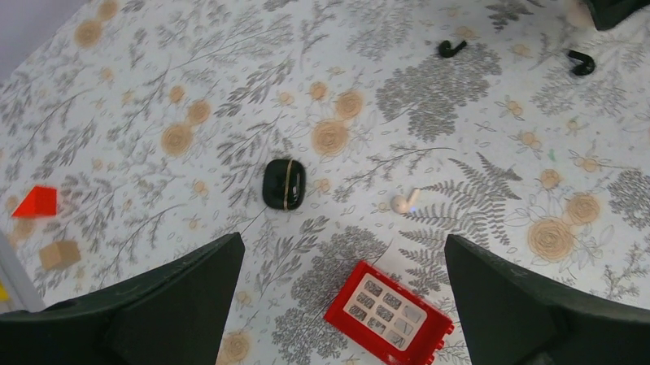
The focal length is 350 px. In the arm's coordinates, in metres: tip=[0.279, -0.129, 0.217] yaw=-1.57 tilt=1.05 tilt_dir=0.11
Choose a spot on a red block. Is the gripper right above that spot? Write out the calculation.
Red block: at (389, 319)
Going straight down, the gripper lands at: (379, 252)
Offset right in the picture ≈ 0.009 m
Offset up in the picture ≈ -0.064 m
Picture right, in the arm's axes = (cos(yaw), sin(yaw)) = (cos(-1.57), sin(-1.57)) = (0.001, -1.000)
Picture up, in the arm's axes = (-sin(yaw), cos(yaw)) = (1.000, 0.001)
Move = offset right × picture right + offset up × picture up = 0.009 × (0.001, -1.000) + (-0.064) × (1.000, 0.001) = (-0.064, -0.009) m
New position = tip + move = (0.279, -0.129) + (-0.064, -0.009) = (0.215, -0.138) m
Length of the move = √((-0.064)² + (-0.009)²) = 0.065 m
Lined up (within 0.02 m)? 0.065 ≥ 0.02, so no
